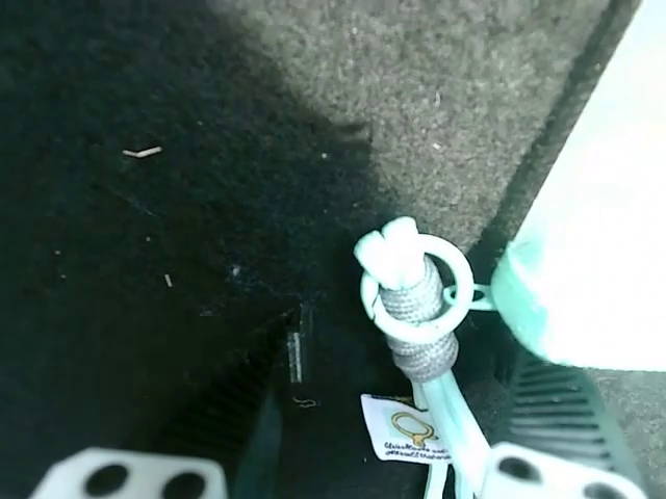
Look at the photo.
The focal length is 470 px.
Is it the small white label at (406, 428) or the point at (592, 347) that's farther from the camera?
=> The small white label at (406, 428)
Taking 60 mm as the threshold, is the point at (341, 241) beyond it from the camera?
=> Yes
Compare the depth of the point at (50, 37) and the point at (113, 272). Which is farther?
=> The point at (113, 272)
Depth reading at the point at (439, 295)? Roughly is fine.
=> Around 108 mm
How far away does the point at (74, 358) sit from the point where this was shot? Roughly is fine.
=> Around 135 mm
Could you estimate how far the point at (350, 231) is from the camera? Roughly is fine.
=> Around 111 mm
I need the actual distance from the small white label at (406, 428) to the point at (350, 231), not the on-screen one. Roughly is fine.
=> Around 65 mm
